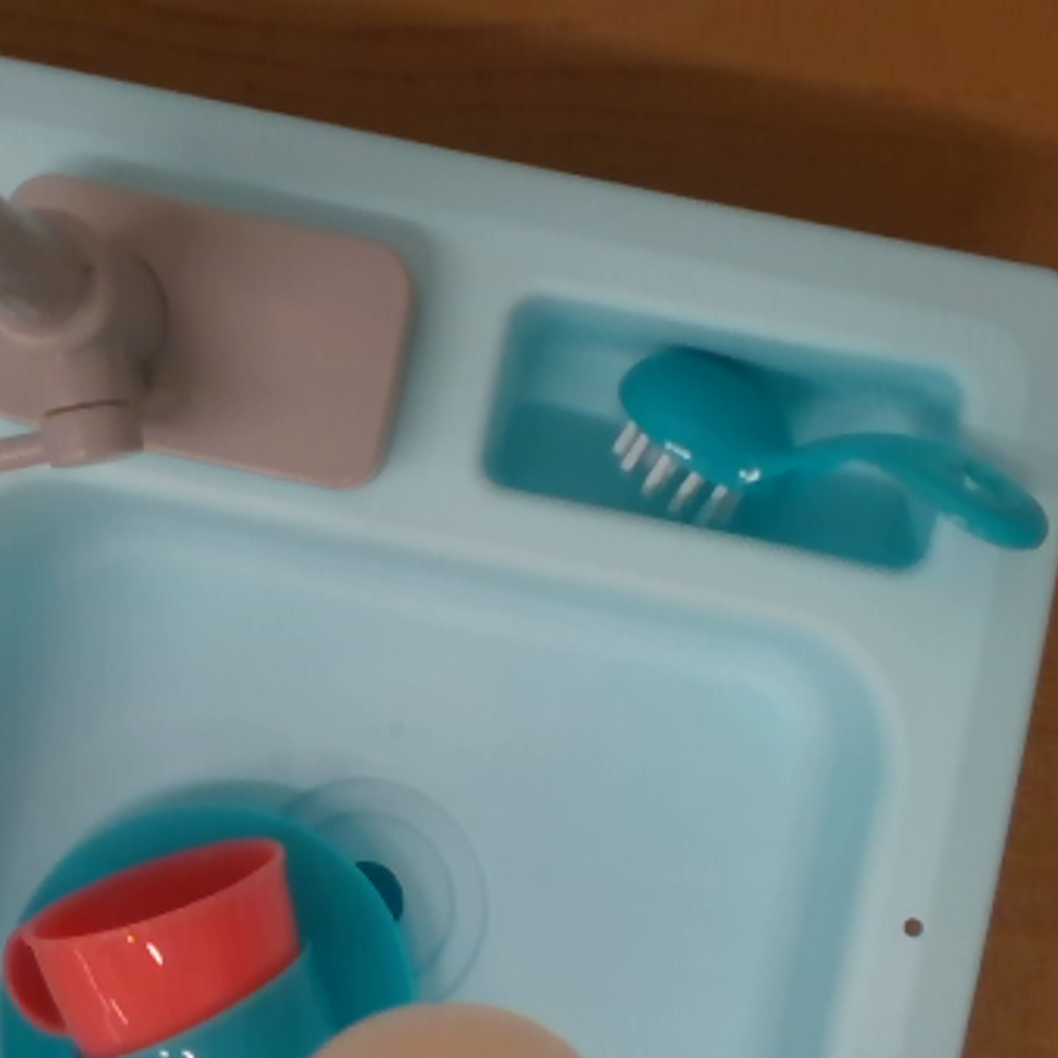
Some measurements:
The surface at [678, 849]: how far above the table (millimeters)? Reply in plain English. It's 35 mm up.
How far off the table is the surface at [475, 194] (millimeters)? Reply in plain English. It's 99 mm up.
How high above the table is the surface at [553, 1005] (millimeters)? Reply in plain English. It's 36 mm up.
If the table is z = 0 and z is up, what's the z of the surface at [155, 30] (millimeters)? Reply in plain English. Its height is 0 mm.
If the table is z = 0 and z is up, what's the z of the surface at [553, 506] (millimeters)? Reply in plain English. Its height is 98 mm.
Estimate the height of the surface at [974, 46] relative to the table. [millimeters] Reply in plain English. Its height is 0 mm.
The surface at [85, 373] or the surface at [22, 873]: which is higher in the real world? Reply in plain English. It's the surface at [85, 373].
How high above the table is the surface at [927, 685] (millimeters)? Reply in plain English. Its height is 100 mm.
